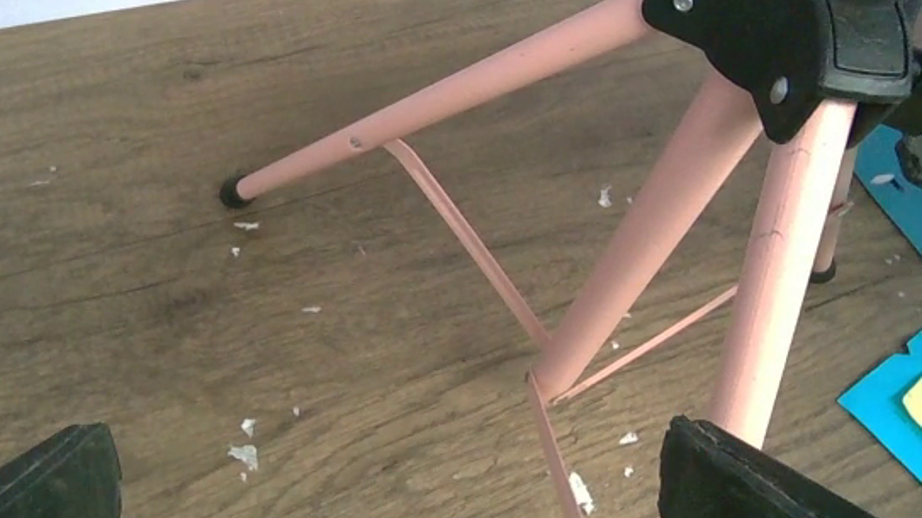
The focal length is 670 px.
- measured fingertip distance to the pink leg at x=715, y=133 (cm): 13
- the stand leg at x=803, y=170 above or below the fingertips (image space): above
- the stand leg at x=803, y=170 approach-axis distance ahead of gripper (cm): 6
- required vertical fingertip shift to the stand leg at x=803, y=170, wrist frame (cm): up 2
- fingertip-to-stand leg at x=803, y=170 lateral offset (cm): right 9
